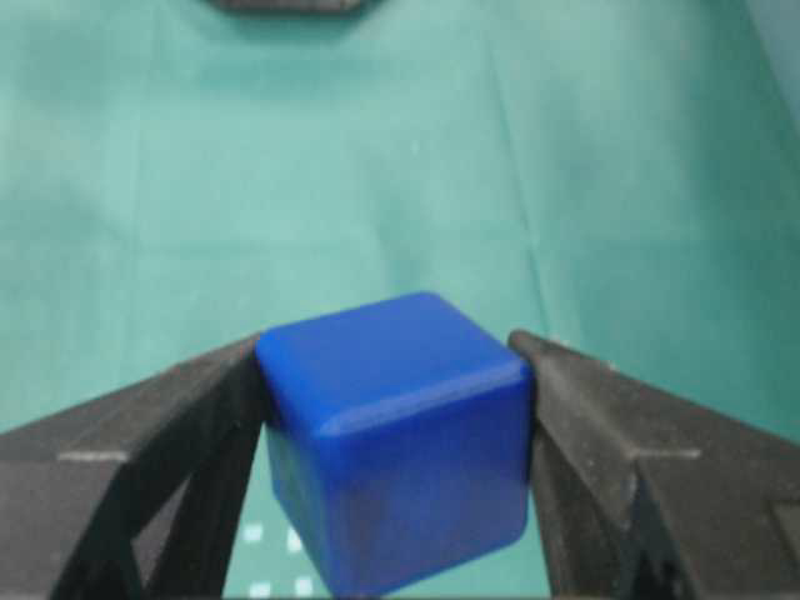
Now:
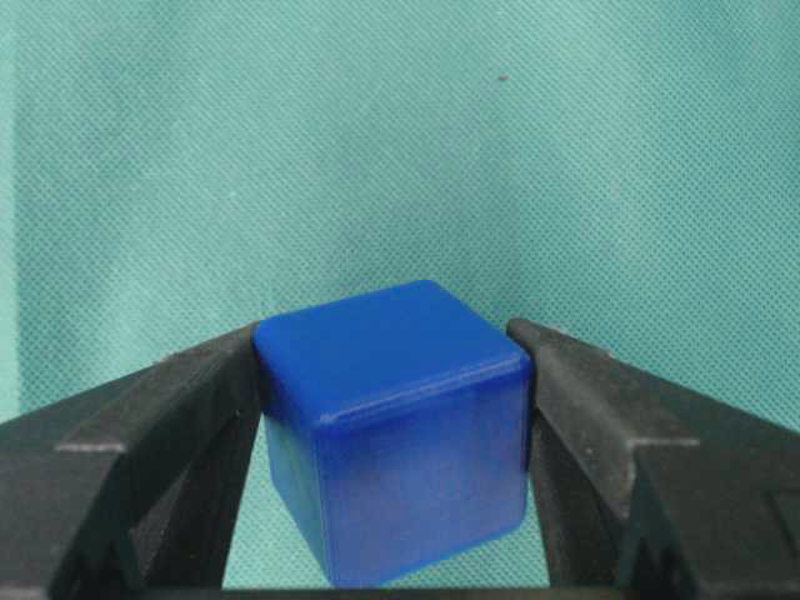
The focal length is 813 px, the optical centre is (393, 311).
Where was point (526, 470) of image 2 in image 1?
moved
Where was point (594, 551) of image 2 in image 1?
on the gripper
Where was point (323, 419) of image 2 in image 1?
moved
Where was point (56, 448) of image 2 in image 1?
on the gripper
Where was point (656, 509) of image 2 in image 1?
on the gripper
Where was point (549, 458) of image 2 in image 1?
on the gripper
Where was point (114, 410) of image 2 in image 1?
on the gripper
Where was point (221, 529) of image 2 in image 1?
on the gripper
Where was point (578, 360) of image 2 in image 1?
on the gripper
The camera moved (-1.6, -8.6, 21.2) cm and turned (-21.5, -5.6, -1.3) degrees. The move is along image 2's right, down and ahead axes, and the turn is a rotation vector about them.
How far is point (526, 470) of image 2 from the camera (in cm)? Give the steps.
Same point in image 1: it moved, so can't triangulate
Depth by eye ≈ 13.9 cm
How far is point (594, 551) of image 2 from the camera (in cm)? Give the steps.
Same point in image 1: it moves with the camera, so can't triangulate
Depth by eye ≈ 11.7 cm
